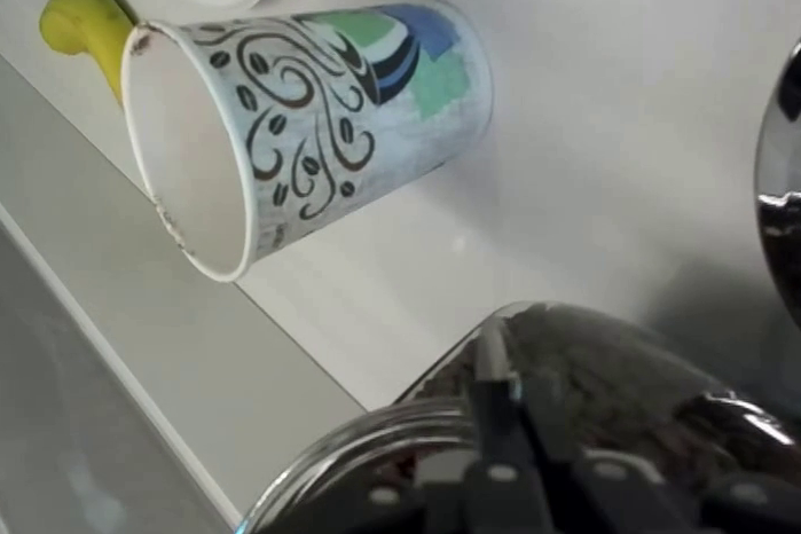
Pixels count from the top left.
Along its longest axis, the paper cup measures thirteen centimetres.
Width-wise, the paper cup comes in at seven centimetres.
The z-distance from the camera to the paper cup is twenty-six centimetres.
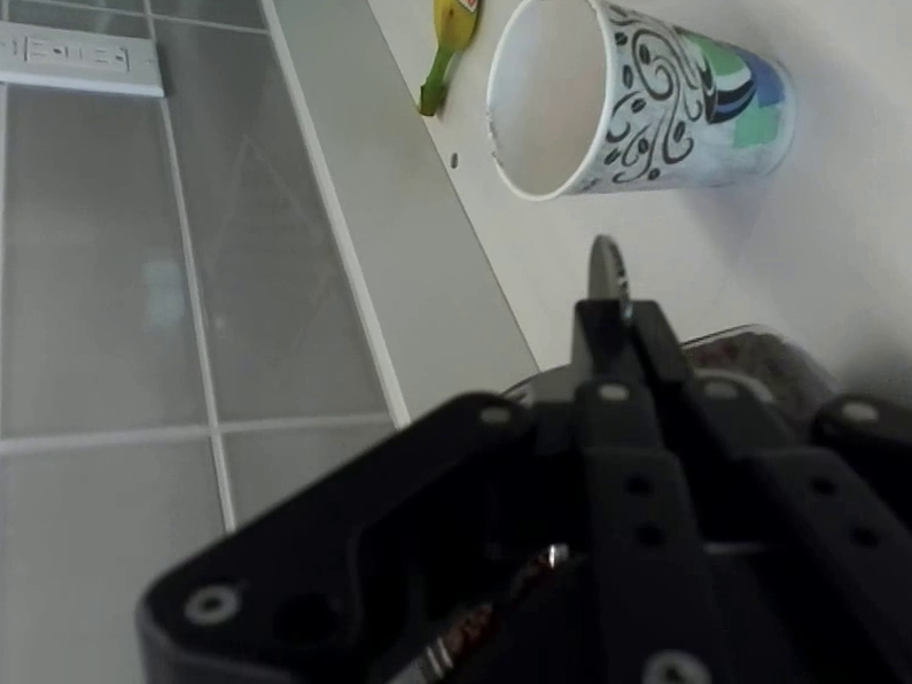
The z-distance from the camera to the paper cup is thirty-one centimetres.
